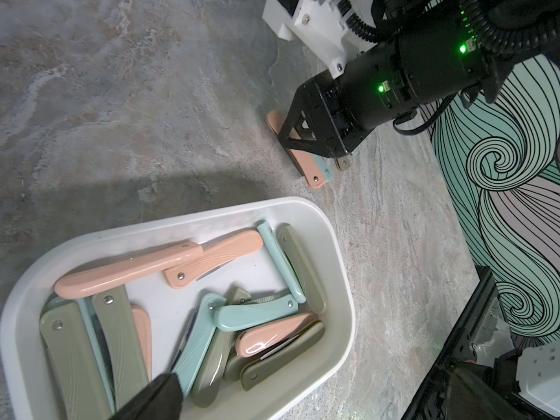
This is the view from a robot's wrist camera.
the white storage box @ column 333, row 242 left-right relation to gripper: Right
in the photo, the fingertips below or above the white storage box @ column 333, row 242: Below
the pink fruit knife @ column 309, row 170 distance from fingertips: 0.280 meters
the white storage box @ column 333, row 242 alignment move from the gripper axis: 0.023 meters right, 0.055 meters down
